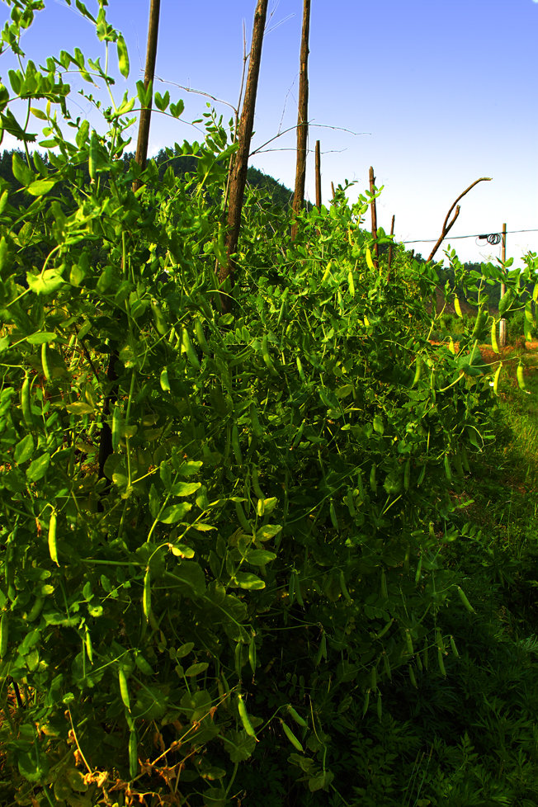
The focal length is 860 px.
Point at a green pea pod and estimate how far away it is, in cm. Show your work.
Position in the image: (26, 403)
Endpoints: (25, 374), (29, 428)
Size in the image = √((29 - 25)² + (428 - 374)²) = 54 px
Physical size ≈ 7.5 cm
Distance from the camera = focal length · physical size / size in the image = 860 · 7.5 / 54 = 119.4 cm
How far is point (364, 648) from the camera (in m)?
1.380
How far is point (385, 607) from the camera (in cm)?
134.4
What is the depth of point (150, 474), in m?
1.237
